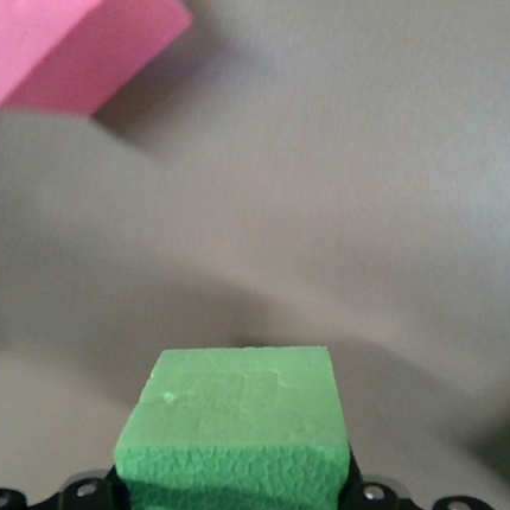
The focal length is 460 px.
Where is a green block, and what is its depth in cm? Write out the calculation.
Position in the image: (233, 451)
Opposite edges: (115, 458), (349, 458)
Span in the image = 349 - 115 = 234 px
True span ≈ 6.0 cm
Distance from the camera = focal length · true span / span in the image = 460 · 6.0 / 234 = 11.8 cm
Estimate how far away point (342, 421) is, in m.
0.13
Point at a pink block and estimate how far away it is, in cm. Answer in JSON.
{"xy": [34, 53], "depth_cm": 13.1}
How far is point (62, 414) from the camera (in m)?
0.24
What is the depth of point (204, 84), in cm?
18.4
